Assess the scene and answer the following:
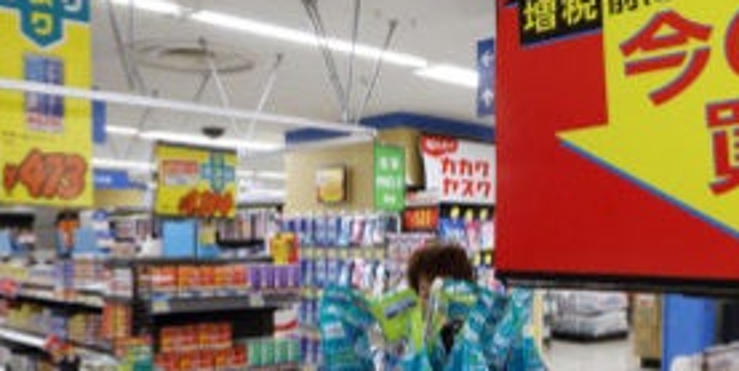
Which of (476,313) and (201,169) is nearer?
(476,313)

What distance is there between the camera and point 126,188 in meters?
19.3

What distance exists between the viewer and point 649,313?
33.3 ft

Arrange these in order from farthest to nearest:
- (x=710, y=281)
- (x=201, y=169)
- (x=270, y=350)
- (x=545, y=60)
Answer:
(x=201, y=169) > (x=270, y=350) > (x=545, y=60) > (x=710, y=281)

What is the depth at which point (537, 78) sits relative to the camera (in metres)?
1.27

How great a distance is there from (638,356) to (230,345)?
312 inches

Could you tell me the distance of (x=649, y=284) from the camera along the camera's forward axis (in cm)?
111

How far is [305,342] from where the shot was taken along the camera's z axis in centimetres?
730

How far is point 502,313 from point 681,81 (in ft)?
2.18

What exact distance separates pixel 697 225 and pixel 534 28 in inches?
16.4

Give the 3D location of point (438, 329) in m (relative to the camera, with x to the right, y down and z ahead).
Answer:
(0.14, 0.29, 1.58)

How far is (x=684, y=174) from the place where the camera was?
1.09 metres

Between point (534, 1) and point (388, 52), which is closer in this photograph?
point (534, 1)

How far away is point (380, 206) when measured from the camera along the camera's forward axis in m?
8.90

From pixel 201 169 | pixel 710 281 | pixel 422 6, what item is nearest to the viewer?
pixel 710 281

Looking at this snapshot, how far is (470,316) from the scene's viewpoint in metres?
1.51

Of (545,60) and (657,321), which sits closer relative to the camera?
(545,60)

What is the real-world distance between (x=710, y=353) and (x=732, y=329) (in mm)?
4270

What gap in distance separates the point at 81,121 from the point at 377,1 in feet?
8.25

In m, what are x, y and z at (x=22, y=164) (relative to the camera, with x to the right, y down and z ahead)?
(-2.20, -0.12, 5.45)

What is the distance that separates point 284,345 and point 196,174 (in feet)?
14.6

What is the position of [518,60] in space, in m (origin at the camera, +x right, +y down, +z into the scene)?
(0.25, -0.20, 1.30)

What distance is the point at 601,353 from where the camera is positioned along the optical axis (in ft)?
38.1
